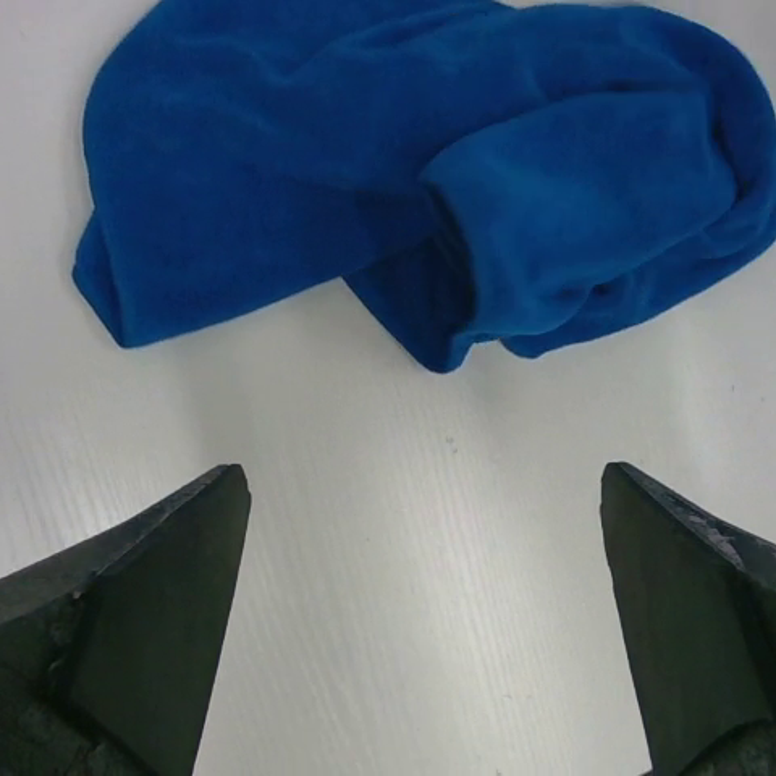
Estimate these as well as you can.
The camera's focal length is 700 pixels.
sideways move needed to align with the blue towel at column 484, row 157?
Answer: Right by 0.024 metres.
Determine if the end effector, advanced 0.3 metres along its pointing direction, would still be short of the blue towel. (yes/no)
Answer: No.
